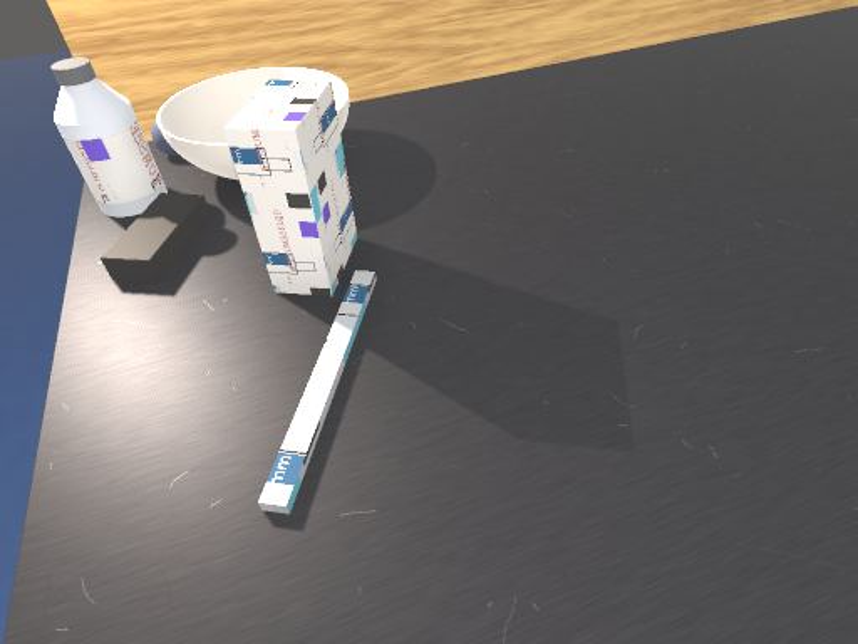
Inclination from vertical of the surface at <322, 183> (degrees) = 0
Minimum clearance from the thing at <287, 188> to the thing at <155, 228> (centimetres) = 10.1
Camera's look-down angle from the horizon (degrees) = 44
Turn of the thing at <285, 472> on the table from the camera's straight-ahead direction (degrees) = 12
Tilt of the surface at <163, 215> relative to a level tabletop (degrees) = 0
